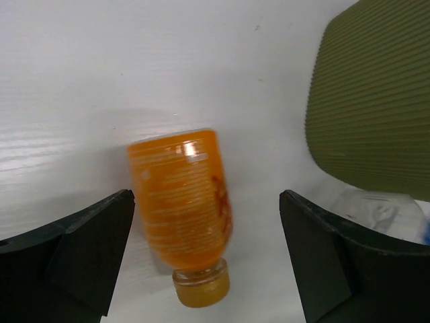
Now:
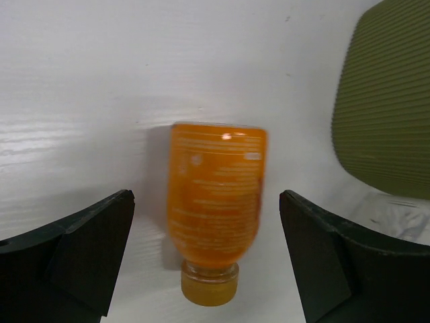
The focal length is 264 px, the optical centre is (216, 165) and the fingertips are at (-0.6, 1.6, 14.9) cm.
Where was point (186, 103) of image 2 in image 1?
[161, 111]
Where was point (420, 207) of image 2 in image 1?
[391, 201]
